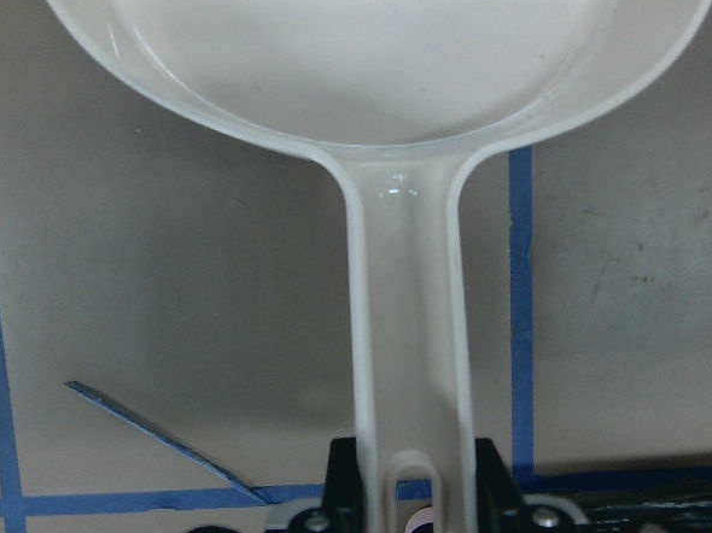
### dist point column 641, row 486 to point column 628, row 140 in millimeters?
159

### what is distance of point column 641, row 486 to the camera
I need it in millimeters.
256

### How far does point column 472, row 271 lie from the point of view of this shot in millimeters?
248

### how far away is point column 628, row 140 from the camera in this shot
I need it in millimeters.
243

